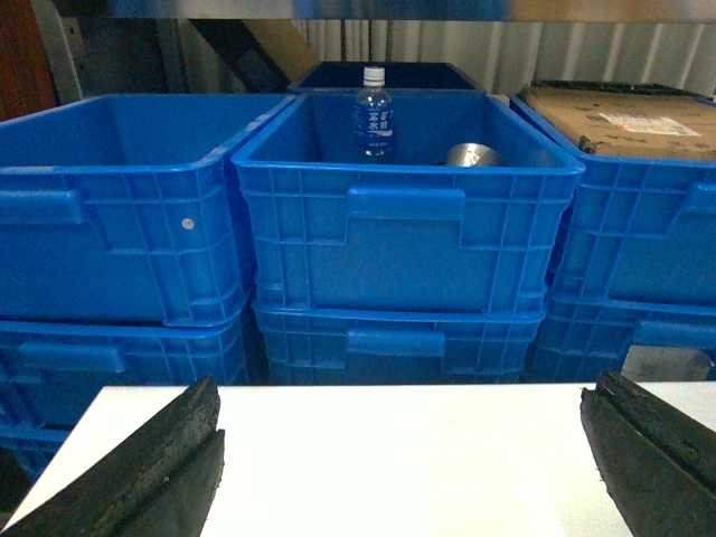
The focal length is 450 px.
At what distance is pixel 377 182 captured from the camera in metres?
0.390

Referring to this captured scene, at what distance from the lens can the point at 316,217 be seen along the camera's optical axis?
0.416 metres

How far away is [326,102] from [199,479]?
0.729m

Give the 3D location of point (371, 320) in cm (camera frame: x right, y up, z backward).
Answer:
(0.4, -4.1, -46.5)

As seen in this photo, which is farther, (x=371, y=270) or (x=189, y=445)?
(x=371, y=270)

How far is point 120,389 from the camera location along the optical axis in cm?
45.0

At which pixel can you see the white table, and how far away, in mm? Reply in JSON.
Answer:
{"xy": [393, 459], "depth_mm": 379}

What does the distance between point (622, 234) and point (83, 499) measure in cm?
49.3

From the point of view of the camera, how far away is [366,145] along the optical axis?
0.696m

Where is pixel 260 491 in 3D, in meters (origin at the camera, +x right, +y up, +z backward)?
(-0.084, -0.165, -0.353)

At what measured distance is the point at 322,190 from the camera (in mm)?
399

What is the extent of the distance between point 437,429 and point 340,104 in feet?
1.798

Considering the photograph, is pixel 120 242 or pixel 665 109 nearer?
pixel 120 242

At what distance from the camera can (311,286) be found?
1.503 feet

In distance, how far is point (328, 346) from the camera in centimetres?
49.2

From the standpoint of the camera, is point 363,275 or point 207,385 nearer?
point 207,385

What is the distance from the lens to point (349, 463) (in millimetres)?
374

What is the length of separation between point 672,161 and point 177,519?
0.485 metres
